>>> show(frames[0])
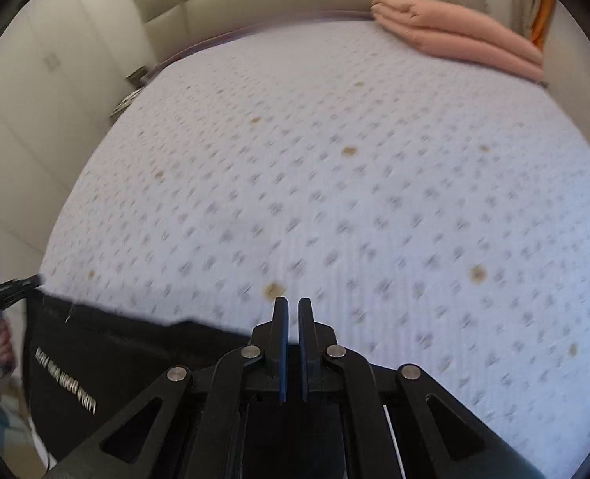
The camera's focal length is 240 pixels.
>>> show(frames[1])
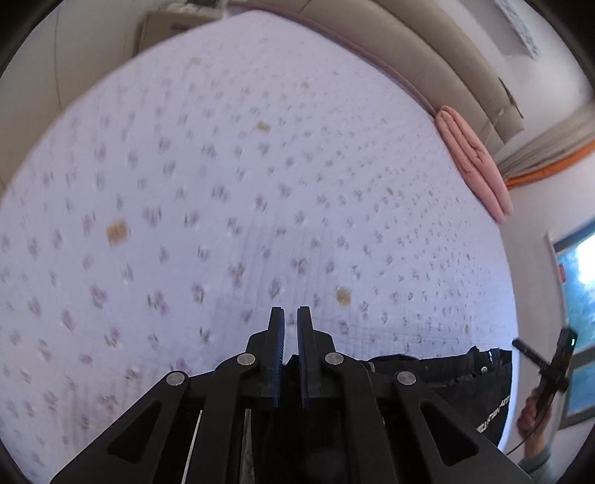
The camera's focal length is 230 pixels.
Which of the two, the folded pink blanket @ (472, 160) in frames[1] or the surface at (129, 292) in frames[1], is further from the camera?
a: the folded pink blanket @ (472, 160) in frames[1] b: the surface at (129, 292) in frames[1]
a
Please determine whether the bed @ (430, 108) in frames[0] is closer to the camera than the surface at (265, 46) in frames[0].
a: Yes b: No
a
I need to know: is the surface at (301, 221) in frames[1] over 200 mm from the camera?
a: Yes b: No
a
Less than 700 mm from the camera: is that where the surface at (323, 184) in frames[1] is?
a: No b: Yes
b
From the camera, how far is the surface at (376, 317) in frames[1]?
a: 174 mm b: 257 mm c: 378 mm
b
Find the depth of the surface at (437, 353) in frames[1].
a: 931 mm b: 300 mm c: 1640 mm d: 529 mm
b
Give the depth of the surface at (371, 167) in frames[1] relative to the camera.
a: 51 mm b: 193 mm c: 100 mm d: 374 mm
d
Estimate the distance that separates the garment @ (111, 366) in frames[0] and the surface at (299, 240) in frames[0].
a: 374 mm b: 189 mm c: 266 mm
c
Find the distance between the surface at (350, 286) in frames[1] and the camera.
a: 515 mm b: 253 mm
b
